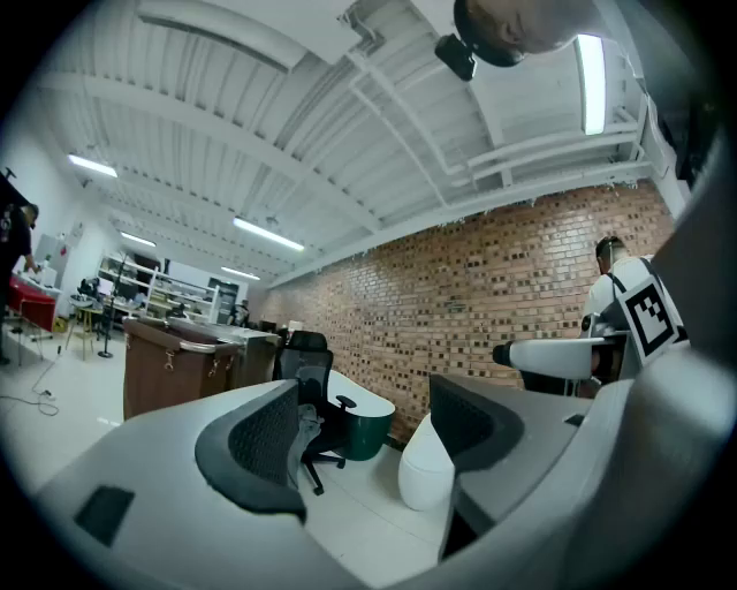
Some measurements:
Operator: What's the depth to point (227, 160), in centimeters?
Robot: 150.5
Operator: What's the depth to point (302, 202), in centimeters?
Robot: 234.1
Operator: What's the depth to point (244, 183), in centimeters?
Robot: 192.8
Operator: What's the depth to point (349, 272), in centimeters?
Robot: 281.2
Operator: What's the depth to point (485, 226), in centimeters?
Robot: 146.0
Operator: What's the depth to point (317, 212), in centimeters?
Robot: 257.2
